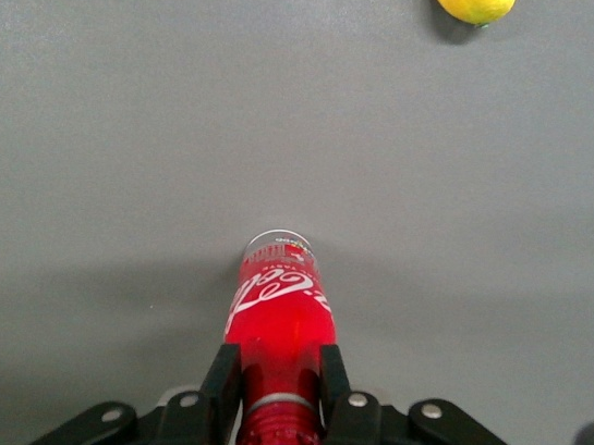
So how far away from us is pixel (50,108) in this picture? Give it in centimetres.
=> 26.4 cm
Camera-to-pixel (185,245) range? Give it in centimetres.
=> 28.9 cm
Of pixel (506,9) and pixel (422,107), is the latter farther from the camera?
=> yes
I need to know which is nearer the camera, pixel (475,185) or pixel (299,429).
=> pixel (299,429)
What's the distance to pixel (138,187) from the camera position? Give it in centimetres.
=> 27.8 cm
